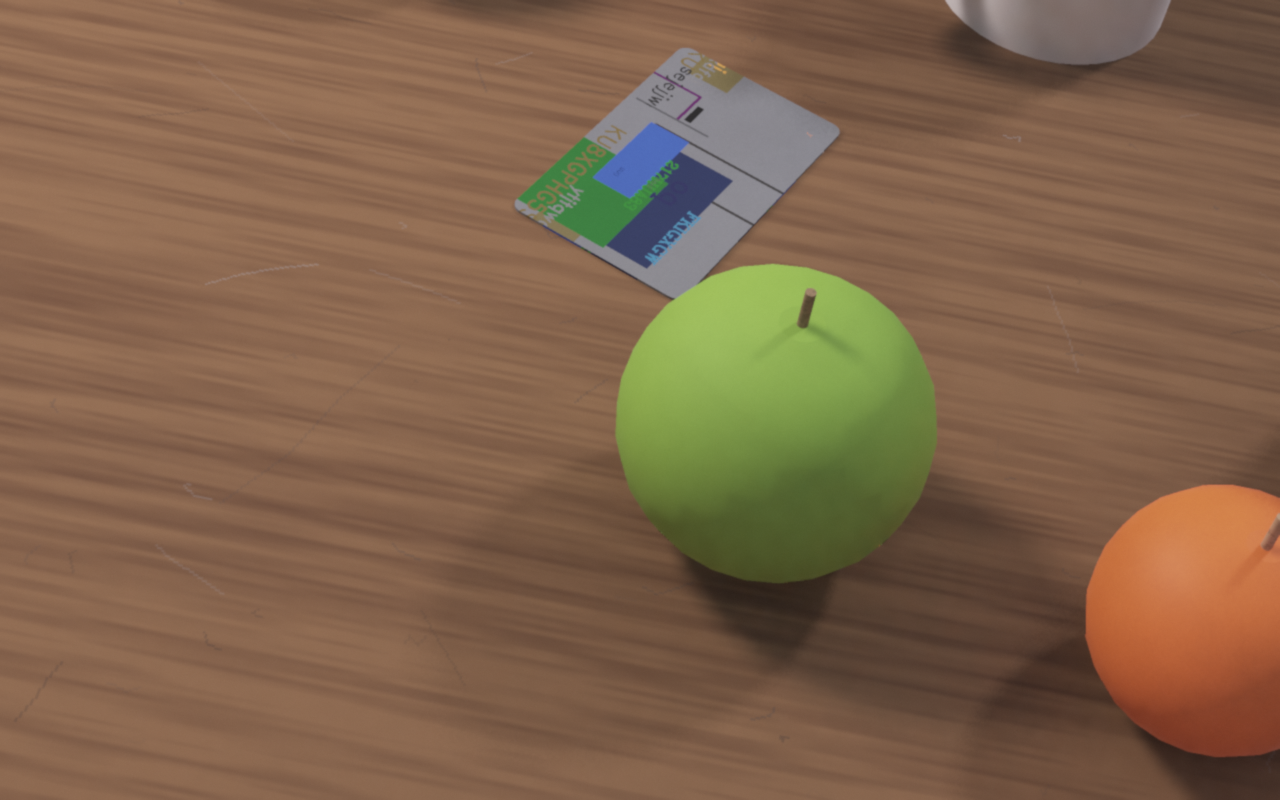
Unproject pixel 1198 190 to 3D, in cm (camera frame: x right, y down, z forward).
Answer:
(15.8, -5.9, 61.7)

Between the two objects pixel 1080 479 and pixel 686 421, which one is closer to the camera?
pixel 686 421

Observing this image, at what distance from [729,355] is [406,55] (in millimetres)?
189

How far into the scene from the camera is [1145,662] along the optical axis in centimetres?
46.4

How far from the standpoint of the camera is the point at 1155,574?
0.47 metres

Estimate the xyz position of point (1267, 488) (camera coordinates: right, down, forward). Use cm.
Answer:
(15.7, 2.2, 54.7)

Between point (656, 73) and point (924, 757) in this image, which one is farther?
point (656, 73)

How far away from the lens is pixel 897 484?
47.4cm

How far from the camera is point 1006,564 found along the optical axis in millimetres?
521

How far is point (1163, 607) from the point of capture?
461 mm

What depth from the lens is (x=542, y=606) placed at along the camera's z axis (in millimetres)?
497

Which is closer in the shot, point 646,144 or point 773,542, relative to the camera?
point 773,542

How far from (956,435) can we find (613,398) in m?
0.09

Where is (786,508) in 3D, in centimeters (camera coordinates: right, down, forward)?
(3.1, 2.3, 46.5)

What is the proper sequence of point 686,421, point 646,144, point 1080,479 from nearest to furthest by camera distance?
point 686,421
point 1080,479
point 646,144

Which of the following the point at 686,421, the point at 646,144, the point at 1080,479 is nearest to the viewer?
the point at 686,421

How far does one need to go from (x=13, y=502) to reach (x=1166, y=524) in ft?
0.85

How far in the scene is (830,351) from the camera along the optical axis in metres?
0.47

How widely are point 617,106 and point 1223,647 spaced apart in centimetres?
24.0

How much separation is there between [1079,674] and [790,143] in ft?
0.59

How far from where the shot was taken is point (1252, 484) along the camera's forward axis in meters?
0.55

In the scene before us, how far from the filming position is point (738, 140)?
0.60m

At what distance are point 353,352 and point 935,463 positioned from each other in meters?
0.15
